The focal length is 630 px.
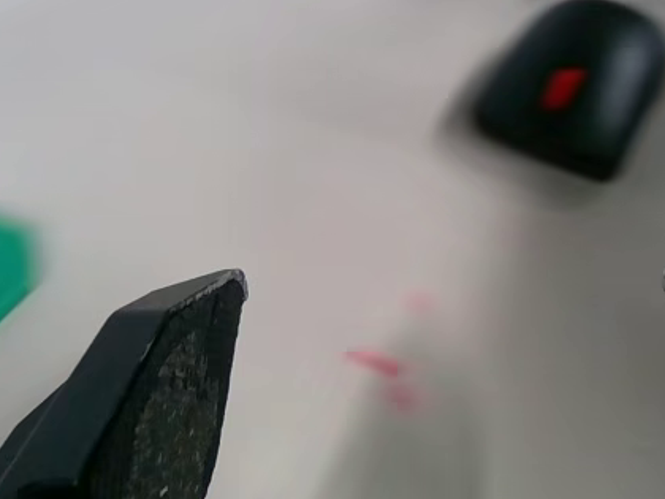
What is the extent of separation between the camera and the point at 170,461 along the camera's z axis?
0.242 feet

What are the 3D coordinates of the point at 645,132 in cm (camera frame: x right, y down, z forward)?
(12.1, -4.5, 22.8)

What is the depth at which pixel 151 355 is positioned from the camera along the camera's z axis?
7.0cm

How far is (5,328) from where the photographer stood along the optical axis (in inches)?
6.74

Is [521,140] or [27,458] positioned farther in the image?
[521,140]

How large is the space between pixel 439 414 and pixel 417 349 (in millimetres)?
19

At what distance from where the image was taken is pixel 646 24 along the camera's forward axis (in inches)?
8.70

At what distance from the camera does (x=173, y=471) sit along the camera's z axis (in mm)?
74

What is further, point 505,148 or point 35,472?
point 505,148

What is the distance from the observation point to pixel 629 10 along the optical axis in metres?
0.223

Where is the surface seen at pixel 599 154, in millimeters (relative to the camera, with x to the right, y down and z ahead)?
(85, -30, 189)

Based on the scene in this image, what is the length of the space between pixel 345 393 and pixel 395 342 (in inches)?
0.77

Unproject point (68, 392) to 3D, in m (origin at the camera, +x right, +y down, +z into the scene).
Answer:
(-0.027, 0.014, 0.066)

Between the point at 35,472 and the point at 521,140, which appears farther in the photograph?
the point at 521,140

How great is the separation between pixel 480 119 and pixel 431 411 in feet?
0.360

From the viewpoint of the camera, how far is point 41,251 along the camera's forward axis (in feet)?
0.620

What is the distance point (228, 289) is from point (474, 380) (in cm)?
8.4

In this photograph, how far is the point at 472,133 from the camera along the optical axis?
0.739 ft

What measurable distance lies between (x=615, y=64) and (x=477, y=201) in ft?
0.230

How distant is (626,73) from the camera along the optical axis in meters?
0.203
